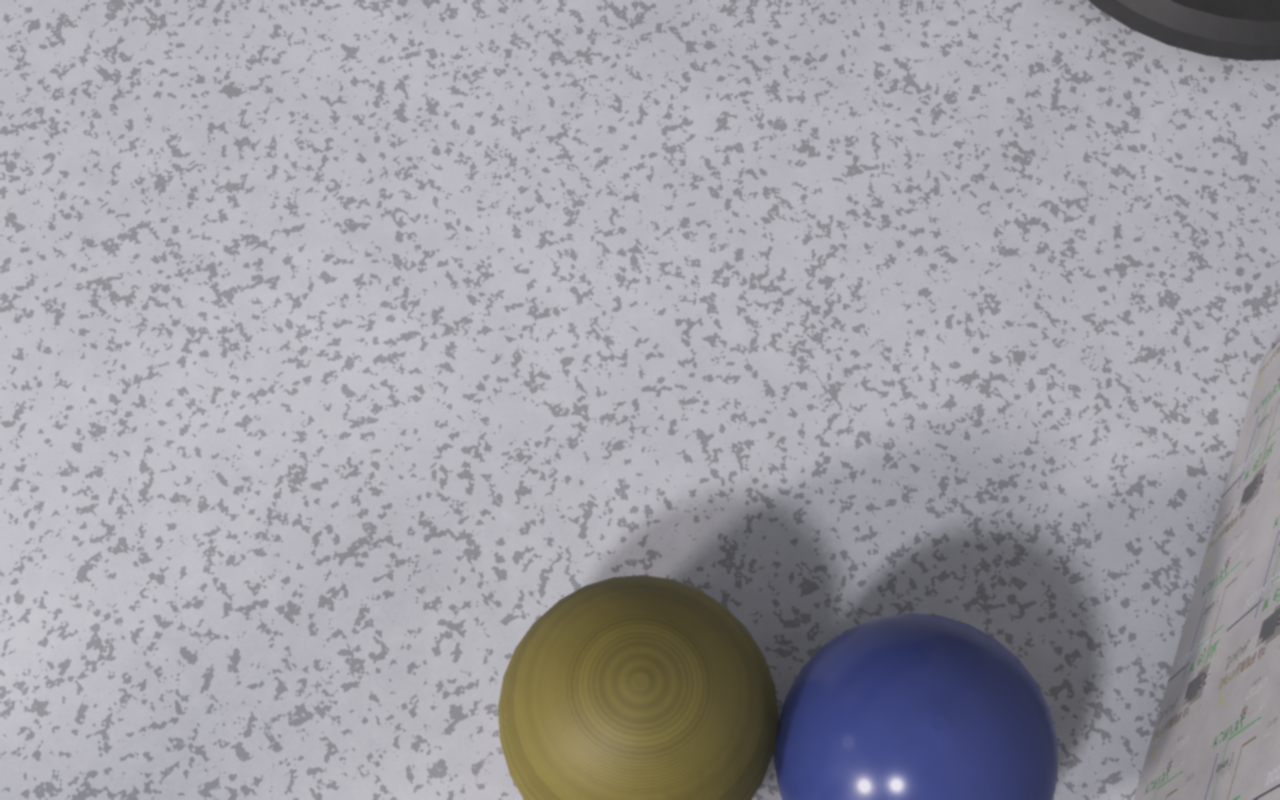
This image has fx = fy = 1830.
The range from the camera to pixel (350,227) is 20.6 inches.
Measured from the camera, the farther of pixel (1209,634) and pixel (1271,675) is pixel (1209,634).
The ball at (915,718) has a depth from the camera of 15.9 inches.
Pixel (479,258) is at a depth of 20.5 inches.
